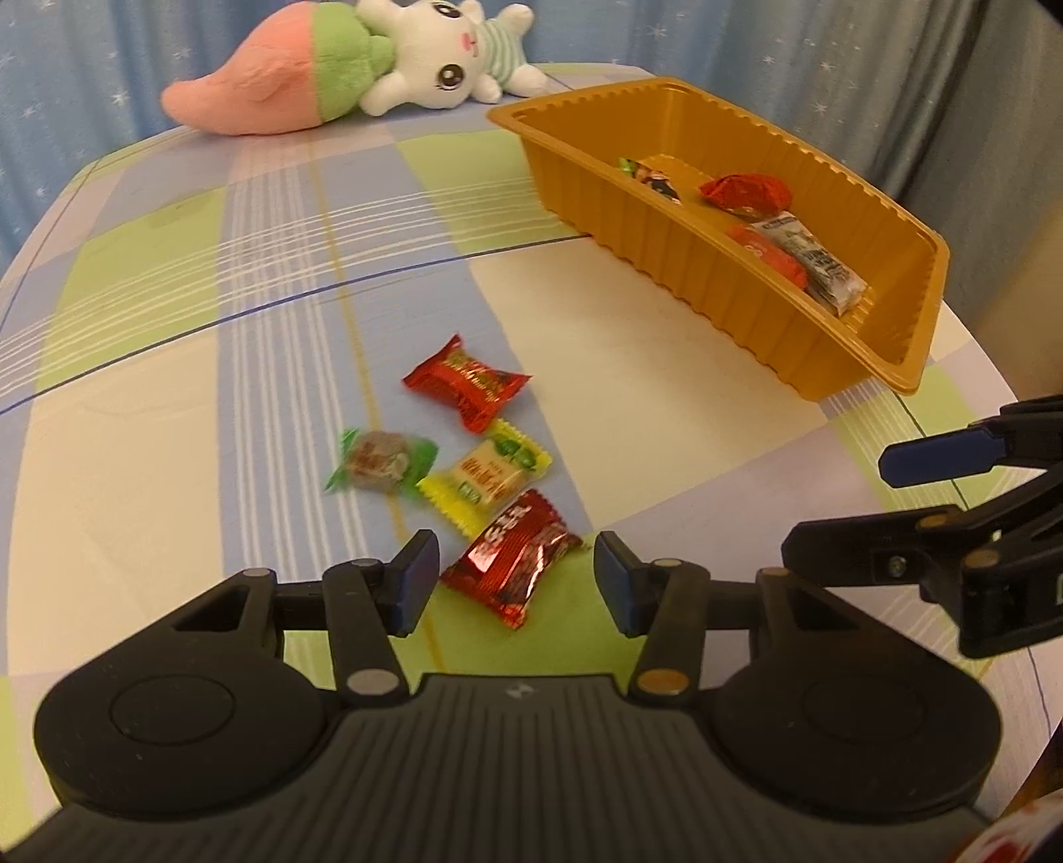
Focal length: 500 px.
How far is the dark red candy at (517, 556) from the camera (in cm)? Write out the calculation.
Real span ≈ 2.6 cm
Edge pixels: (482, 531), (542, 574)
Span in pixels = √((542 - 482)² + (574 - 531)²) = 74 px
Distance from the camera = focal length × real span / span in pixels = 500 × 2.6 / 74 = 17.6 cm
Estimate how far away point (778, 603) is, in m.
0.077
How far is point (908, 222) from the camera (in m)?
0.253
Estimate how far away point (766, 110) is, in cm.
69.9
